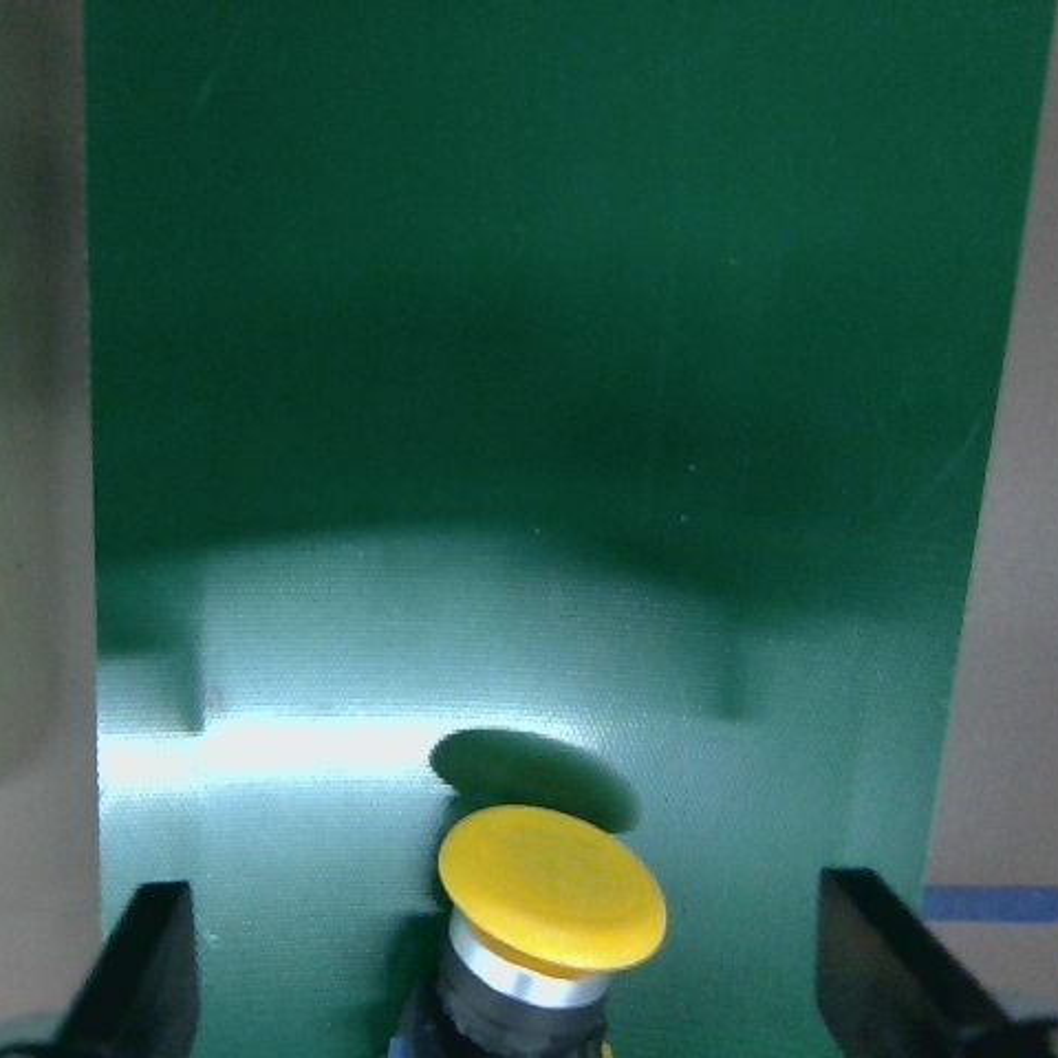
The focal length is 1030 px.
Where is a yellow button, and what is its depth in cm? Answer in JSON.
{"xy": [543, 882], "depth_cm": 16.8}
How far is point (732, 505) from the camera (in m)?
0.173
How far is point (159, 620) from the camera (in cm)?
17.9
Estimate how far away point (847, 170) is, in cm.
16.2
